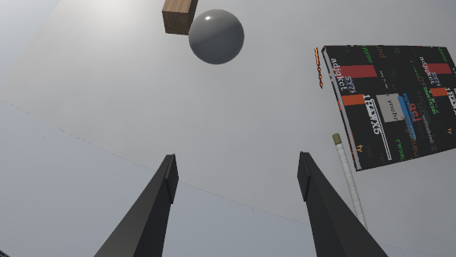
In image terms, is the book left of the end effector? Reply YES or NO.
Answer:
NO
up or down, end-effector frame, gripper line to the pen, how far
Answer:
76 mm down
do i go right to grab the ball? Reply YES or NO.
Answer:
NO
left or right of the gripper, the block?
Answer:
left
